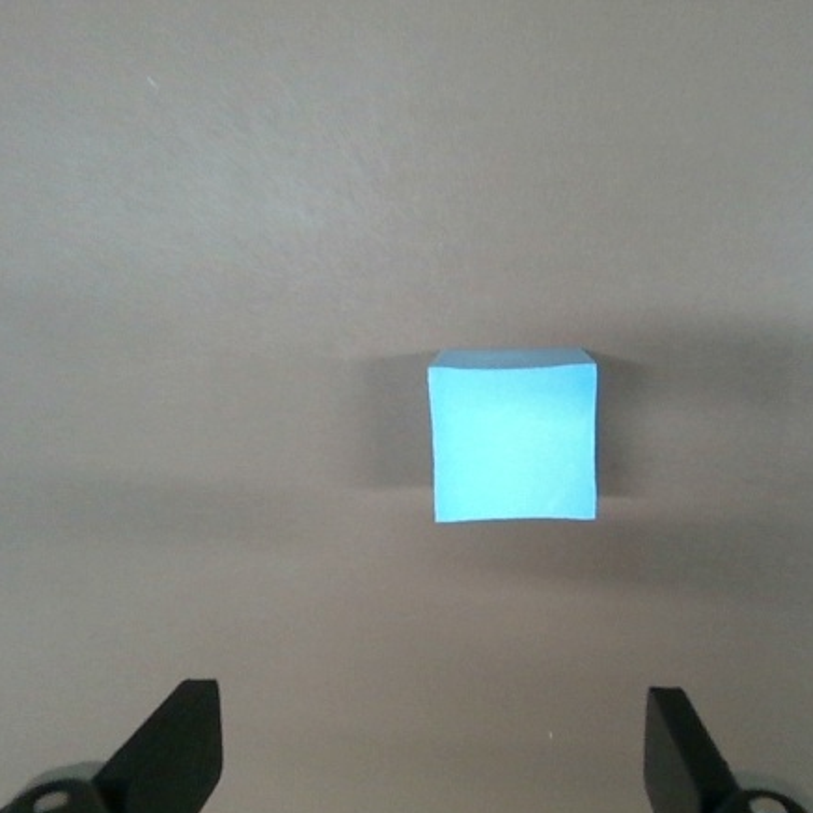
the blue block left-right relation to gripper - right
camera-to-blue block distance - 26.4 cm
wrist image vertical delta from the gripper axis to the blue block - up: 6.9 cm
